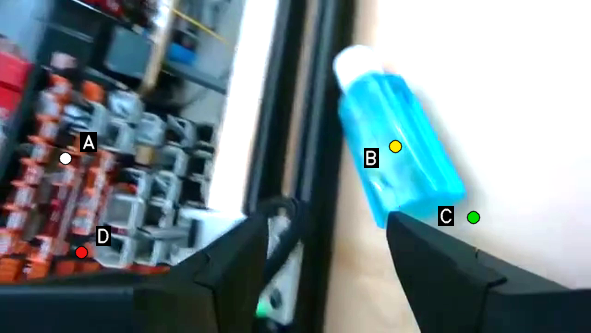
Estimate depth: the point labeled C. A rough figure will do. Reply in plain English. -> The point labeled C appears at a camera distance of 0.1 m.
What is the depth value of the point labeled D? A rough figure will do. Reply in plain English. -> From where the picture was taken, the point labeled D is about 1.5 m away.
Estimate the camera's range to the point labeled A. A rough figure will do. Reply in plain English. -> Seen from the camera, the point labeled A lies at a depth of 1.4 m.
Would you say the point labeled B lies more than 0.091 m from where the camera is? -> Yes
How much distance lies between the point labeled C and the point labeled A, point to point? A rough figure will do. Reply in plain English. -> A straight line from the point labeled C to the point labeled A would be 1.7 m long.
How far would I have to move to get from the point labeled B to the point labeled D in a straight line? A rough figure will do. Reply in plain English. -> The Euclidean distance from the point labeled B to the point labeled D measures 1.8 m.
